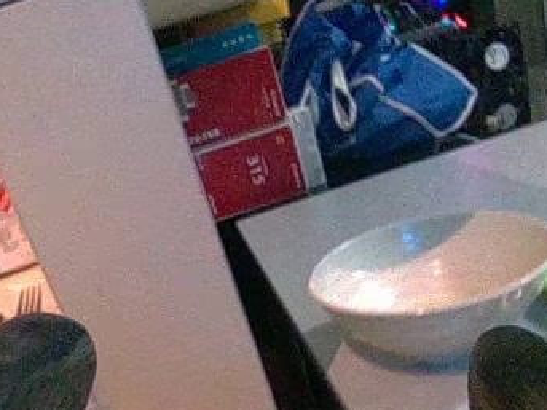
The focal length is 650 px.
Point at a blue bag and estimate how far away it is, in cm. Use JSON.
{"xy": [378, 94], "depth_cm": 92.5}
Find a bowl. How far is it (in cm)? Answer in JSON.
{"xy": [410, 289], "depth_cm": 45.6}
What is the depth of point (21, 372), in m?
0.078
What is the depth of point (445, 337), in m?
0.393
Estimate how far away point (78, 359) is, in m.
0.097
